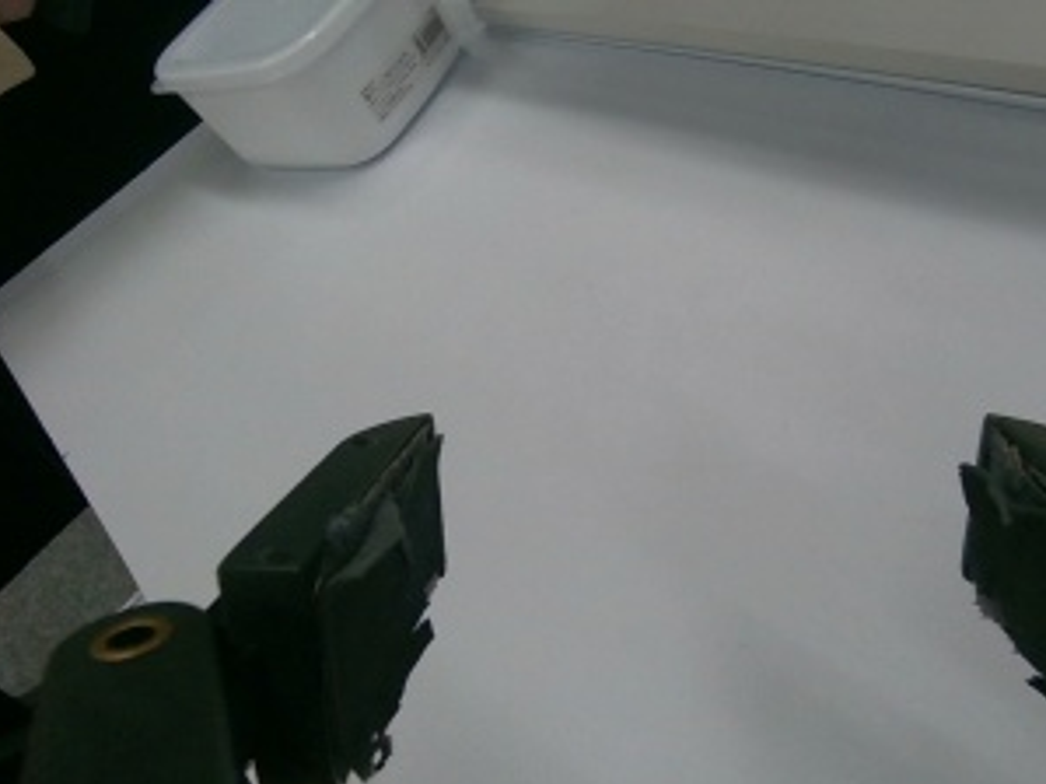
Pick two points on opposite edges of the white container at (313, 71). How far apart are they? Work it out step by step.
True size ~ 13.4 cm
Opposite edges: (155, 84), (439, 84)
Apparent size = 439 - 155 = 284 px
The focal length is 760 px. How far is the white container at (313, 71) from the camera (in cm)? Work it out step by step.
Depth = focal length * true size / apparent size = 760 * 13.4 / 284 = 35.9 cm
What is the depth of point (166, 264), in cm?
38.6
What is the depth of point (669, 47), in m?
0.32
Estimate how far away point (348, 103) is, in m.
0.35
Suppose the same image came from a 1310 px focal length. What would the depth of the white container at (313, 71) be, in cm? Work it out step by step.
Depth = focal length * true size / apparent size = 1310 * 13.4 / 284 = 61.8 cm
